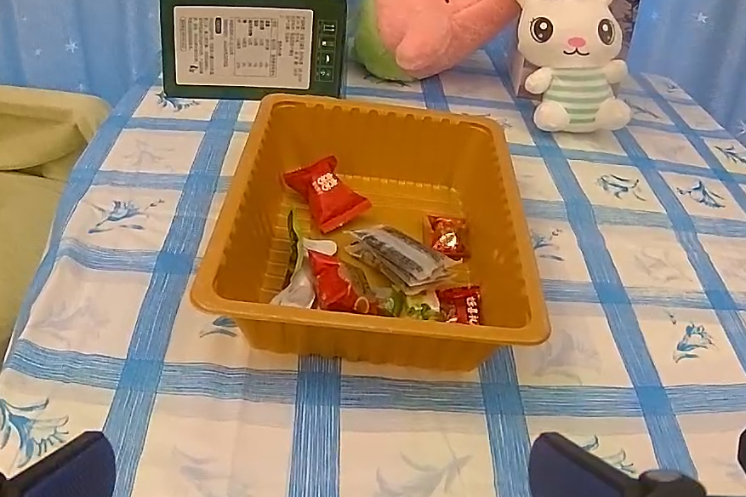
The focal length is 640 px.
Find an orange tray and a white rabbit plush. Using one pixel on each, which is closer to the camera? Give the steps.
Orange tray: pixel (417, 162), depth ≈ 56.6 cm
White rabbit plush: pixel (573, 39), depth ≈ 62.5 cm
Compare the depths: 56.6 < 62.5
Closer to the camera: orange tray
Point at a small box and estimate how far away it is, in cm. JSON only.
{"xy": [252, 24], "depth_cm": 64.0}
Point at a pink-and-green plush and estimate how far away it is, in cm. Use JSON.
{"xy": [422, 19], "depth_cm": 69.0}
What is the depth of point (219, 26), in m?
0.642
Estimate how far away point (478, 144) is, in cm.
54.4
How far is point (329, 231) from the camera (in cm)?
51.9
